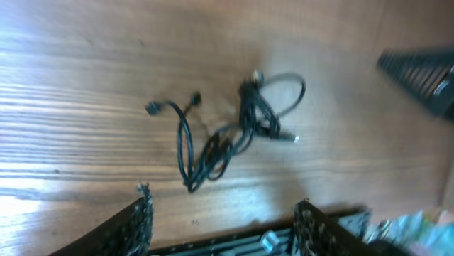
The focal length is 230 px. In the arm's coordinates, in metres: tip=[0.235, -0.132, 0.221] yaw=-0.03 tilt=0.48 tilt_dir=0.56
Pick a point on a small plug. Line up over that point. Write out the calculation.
Small plug: pixel (153, 107)
Going straight down, the gripper lands at: (156, 121)
Gap right in the image ≈ -0.003 m
Gap up in the image ≈ 0.018 m
Image right, in the arm's axes = (cos(yaw), sin(yaw)) = (cos(-0.03), sin(-0.03)) = (1.000, -0.030)
Image up, in the arm's axes = (-sin(yaw), cos(yaw)) = (0.030, 1.000)
Move = gap right × image right + gap up × image up = -0.003 × (1.000, -0.030) + 0.018 × (0.030, 1.000) = (-0.002, 0.018) m
Target = tip + move = (0.235, -0.132) + (-0.002, 0.018) = (0.233, -0.114) m
Distance to move = √((-0.002)² + 0.018²) = 0.018 m
Lined up before moving (within 0.02 m)? 0.018 < 0.02, so yes
